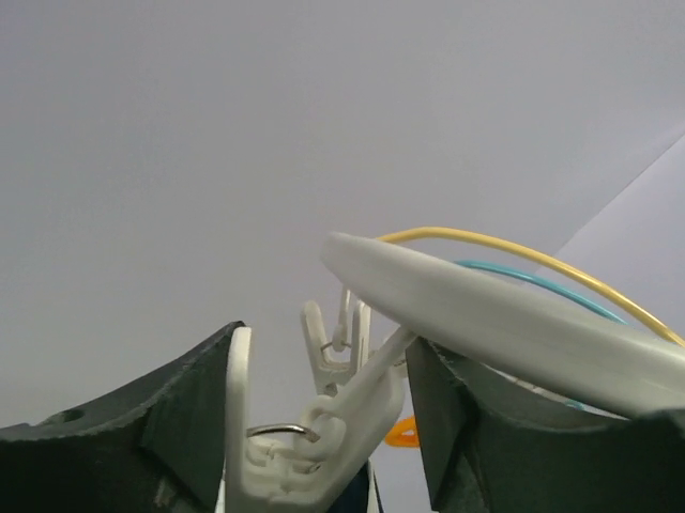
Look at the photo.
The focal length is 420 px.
[request] what depth is point (489,239) at
[reply] Along the camera's viewing axis, point (489,239) is 22.9 inches out.
[request] How far back from the lens is point (370,180)?
[reply] The distance between the lens and point (370,180) is 16.6 inches.
[request] I need to know: is point (614,233) over 40 inches from the camera?
[reply] no
[request] Compared with point (224,214), is point (8,220) closer to the camera?
[reply] yes
[request] Is point (508,197) less than 15 inches from the camera?
[reply] no
[request] Camera-to-point (150,181) range?
[reply] In camera coordinates, point (150,181) has a depth of 12.5 inches.
[request] Next, the distance between point (224,214) and point (8,220).
[reply] Taking depth into account, point (224,214) and point (8,220) are 5.9 inches apart.
